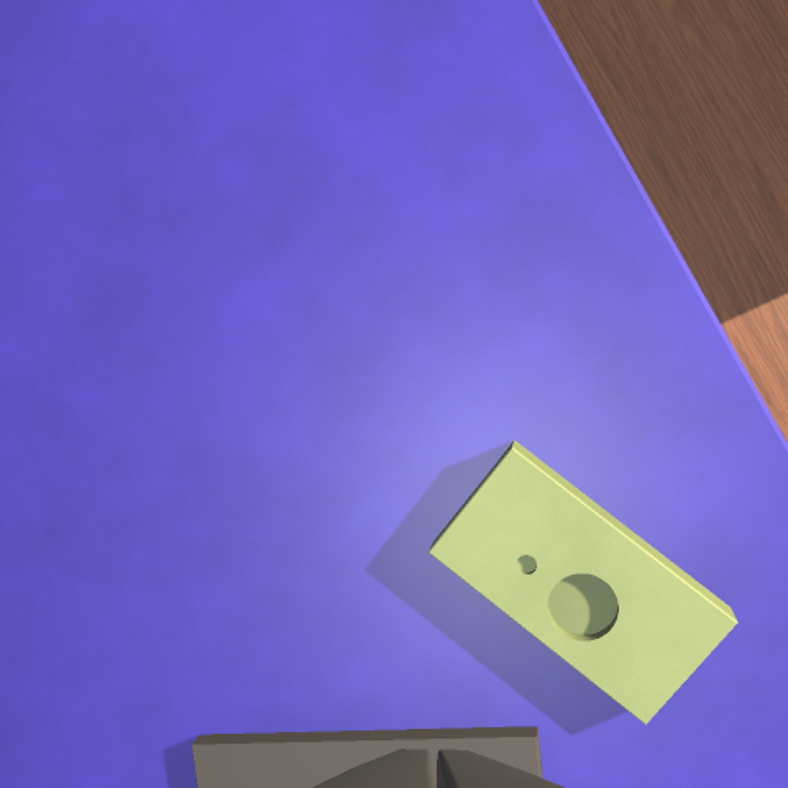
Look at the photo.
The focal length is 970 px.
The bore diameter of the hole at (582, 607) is 2.7 centimetres.
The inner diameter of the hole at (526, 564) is 0.8 centimetres.
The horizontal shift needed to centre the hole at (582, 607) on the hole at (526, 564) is 2.7 centimetres.
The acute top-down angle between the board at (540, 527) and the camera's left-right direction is 37°.
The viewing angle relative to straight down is 12°.
